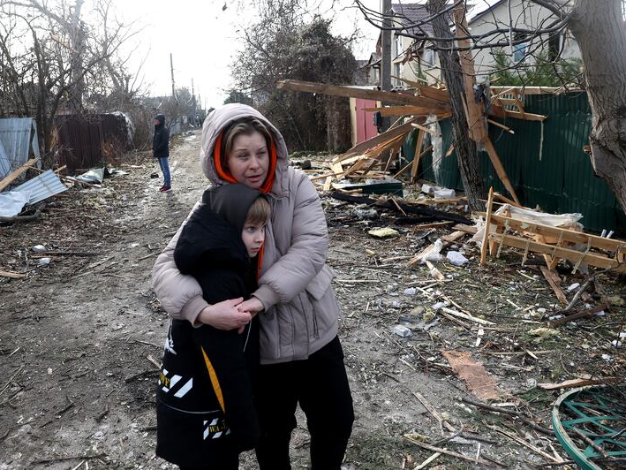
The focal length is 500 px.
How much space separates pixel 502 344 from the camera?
426 cm

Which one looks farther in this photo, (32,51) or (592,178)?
(32,51)

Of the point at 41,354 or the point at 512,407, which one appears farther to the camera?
the point at 41,354

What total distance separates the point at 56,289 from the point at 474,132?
6.70m

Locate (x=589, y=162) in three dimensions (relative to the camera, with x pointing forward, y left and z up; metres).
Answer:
(7.48, -4.04, 1.07)

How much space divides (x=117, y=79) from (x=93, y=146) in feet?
25.0

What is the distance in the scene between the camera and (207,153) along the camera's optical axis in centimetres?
191

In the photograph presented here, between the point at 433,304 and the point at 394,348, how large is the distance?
1.06 metres

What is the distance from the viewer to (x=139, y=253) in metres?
7.06

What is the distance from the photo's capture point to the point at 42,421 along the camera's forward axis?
322 cm

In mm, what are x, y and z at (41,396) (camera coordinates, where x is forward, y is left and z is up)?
(3516, 1915, -1138)

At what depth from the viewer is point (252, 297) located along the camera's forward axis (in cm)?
185

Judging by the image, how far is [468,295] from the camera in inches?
209

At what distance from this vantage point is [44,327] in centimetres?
469

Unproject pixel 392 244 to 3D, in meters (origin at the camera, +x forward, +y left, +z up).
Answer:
(7.20, -1.13, -0.13)

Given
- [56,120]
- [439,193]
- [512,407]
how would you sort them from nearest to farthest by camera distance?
[512,407]
[439,193]
[56,120]

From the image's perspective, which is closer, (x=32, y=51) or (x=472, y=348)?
(x=472, y=348)

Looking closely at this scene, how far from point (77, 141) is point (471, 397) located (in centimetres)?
1647

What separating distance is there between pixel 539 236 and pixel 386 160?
27.9 ft

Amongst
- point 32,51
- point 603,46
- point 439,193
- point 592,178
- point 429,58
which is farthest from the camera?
point 429,58

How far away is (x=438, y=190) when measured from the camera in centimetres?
1094

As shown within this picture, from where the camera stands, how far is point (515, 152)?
925 centimetres

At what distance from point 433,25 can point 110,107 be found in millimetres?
18672
